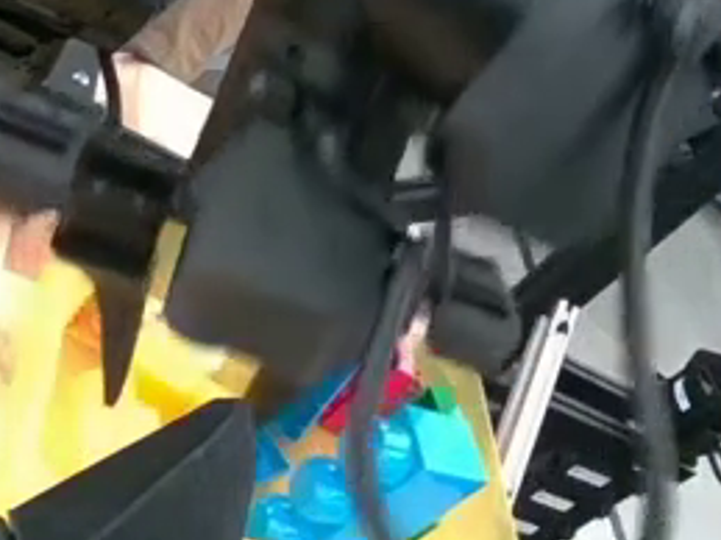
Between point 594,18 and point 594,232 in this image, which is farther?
point 594,232

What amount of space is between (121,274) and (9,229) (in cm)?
22.4

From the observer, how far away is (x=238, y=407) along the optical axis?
0.105m

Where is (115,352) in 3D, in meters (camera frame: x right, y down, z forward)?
(-0.082, 0.028, 0.316)

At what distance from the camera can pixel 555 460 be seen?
28.56 inches

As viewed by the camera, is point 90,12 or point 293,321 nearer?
point 293,321

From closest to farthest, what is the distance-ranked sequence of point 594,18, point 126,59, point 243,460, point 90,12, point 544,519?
point 243,460 → point 594,18 → point 90,12 → point 126,59 → point 544,519

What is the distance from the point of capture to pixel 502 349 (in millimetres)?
295

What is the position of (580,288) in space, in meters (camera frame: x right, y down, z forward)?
(0.149, 0.012, 0.595)

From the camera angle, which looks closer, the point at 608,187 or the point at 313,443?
the point at 608,187

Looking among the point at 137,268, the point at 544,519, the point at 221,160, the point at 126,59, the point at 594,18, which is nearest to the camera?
the point at 594,18

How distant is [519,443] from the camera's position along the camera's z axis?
1.918ft

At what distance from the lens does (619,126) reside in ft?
0.655

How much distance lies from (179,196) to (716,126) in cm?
36.6

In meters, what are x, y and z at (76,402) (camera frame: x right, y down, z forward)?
(-0.131, 0.062, 0.437)

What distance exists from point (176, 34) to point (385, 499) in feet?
6.219

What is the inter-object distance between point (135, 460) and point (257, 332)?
14.1cm

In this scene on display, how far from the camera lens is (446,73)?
0.200 metres

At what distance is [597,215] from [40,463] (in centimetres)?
28.9

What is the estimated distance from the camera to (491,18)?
187 millimetres

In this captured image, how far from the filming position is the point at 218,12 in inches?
80.98

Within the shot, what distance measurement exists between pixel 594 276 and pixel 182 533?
0.533 m

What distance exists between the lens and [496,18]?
0.185m
